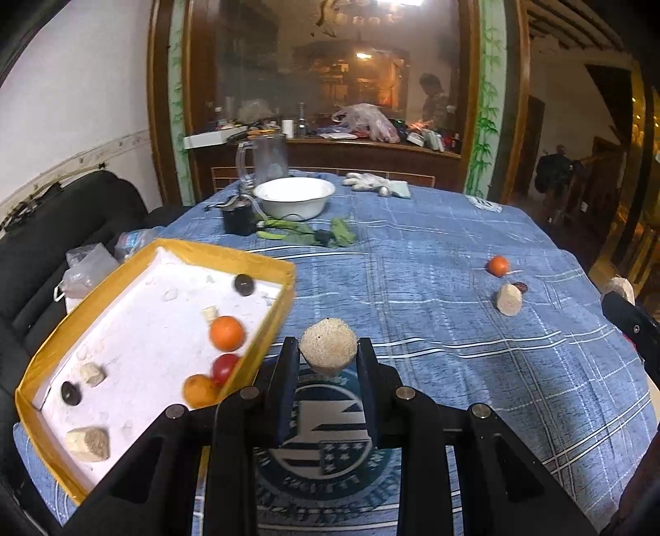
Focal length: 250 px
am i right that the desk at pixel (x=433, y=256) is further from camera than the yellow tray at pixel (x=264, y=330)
Yes
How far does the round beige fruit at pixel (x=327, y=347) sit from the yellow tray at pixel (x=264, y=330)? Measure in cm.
Around 11.4 centimetres, point to point.
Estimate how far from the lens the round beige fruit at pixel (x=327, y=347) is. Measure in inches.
About 4.6 inches from the camera.
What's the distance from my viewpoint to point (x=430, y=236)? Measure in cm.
I'd estimate 43.5 centimetres.
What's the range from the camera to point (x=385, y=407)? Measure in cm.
Close to 7.2 centimetres.
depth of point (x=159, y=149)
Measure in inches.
I'd estimate 39.4 inches.
